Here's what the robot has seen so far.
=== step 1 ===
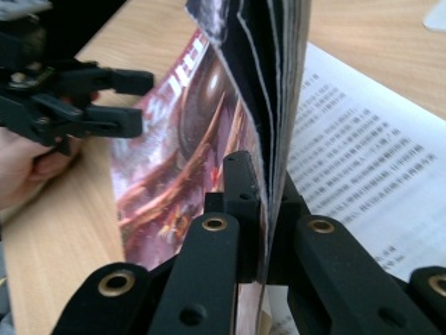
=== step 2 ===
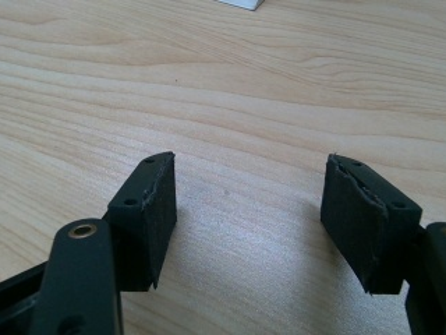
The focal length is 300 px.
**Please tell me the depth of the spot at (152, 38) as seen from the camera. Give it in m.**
about 0.171 m

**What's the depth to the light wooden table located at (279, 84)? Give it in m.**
about 0.151 m

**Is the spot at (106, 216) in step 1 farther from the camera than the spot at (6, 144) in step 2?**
yep

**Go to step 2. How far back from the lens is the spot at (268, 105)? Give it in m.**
about 0.143 m

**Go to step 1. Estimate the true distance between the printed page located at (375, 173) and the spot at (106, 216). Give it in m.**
about 0.195 m

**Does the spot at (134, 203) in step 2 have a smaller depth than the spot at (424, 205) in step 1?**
yep

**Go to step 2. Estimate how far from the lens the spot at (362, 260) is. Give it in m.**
about 0.074 m

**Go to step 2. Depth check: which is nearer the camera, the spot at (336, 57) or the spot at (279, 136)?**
the spot at (279, 136)

